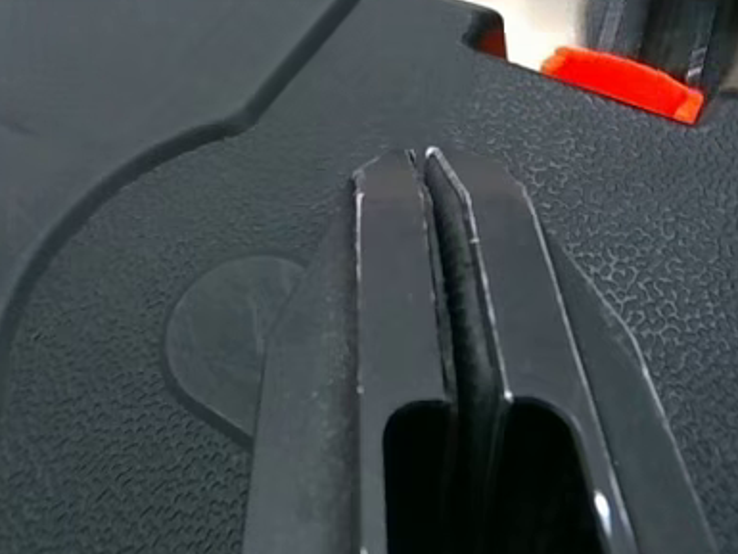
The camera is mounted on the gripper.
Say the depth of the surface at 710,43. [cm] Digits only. 16.1
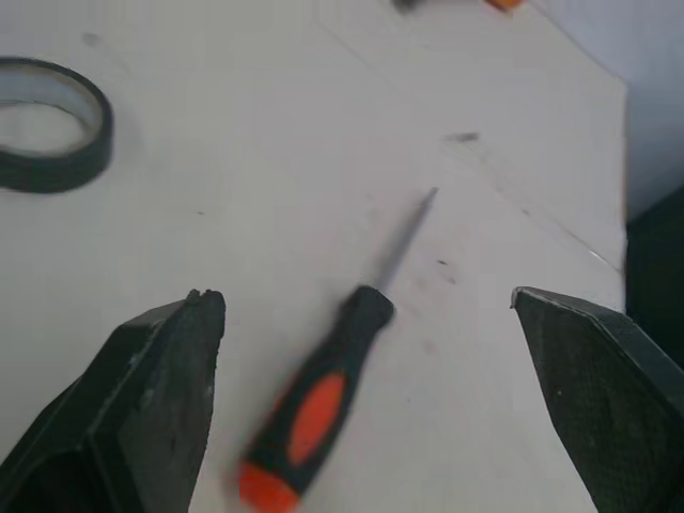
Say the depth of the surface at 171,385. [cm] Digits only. 6.8
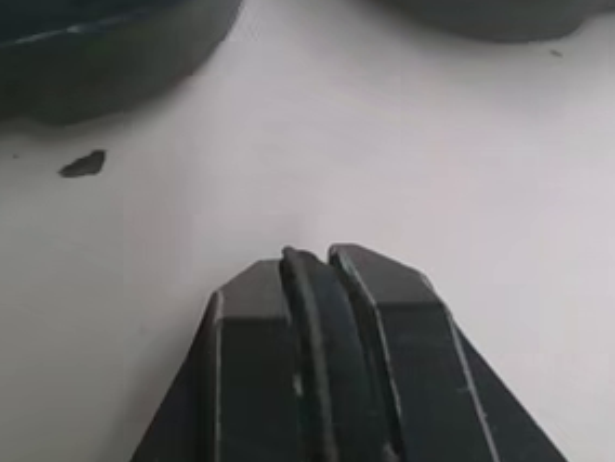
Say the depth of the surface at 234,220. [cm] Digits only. 10.8
